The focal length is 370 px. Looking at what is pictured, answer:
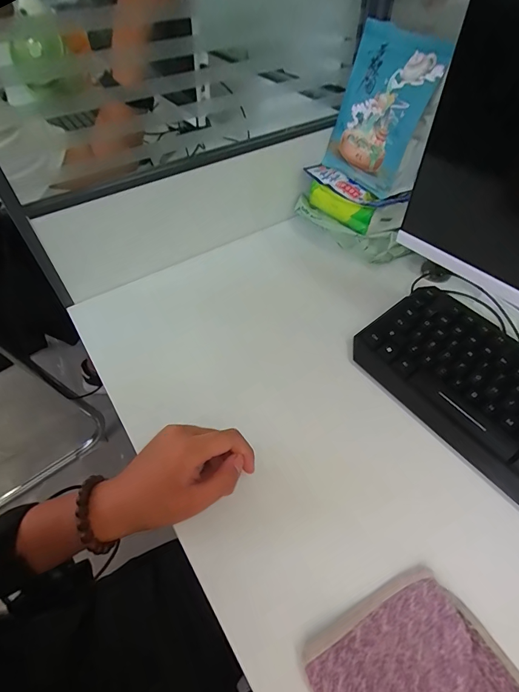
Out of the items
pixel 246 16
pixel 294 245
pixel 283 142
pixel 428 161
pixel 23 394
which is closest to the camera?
pixel 428 161

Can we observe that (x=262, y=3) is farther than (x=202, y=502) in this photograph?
Yes

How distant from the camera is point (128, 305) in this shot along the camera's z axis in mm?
566

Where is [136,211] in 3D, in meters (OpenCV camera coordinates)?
(-0.164, -0.179, 0.492)

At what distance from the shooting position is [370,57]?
0.49 metres

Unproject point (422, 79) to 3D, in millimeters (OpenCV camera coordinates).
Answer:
(197, -322, 445)

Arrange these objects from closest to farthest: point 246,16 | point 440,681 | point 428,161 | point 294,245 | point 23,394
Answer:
point 440,681, point 428,161, point 246,16, point 294,245, point 23,394

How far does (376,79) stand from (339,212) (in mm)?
174

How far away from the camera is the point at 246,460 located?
1.079 feet

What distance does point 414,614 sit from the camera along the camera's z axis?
278mm

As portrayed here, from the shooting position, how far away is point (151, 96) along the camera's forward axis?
42.9 centimetres

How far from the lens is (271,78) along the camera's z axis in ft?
1.56

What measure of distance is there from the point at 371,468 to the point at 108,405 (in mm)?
1143

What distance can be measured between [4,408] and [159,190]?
1.32 meters

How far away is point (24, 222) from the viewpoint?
0.42 m

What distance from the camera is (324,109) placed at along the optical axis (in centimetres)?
56.2

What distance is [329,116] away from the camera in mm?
560

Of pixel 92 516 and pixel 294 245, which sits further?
pixel 294 245

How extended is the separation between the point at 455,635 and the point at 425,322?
296 millimetres

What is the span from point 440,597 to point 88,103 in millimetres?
585

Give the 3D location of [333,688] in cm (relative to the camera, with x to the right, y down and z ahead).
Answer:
(4.9, 22.9, 24.6)

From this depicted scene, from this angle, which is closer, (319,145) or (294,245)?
(319,145)

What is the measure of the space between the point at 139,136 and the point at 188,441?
36.8cm
